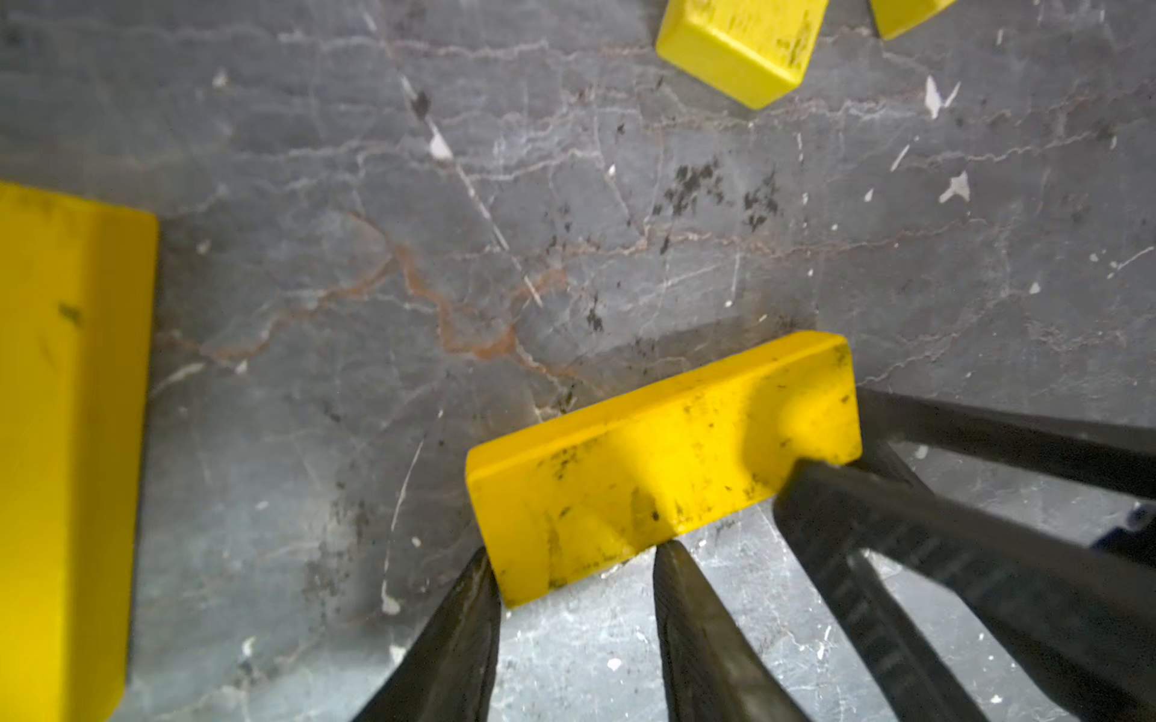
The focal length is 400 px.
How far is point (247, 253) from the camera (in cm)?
7.5
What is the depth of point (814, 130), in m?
0.099
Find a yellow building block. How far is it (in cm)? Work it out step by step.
Position in the image: (740, 43)
Edges: (658, 54), (810, 54)
Size in pixels = 810 - 658 = 152 px
True size ~ 3.0 cm
Depth = focal length * true size / size in pixels = 400 * 3.0 / 152 = 7.9 cm
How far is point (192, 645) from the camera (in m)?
0.082
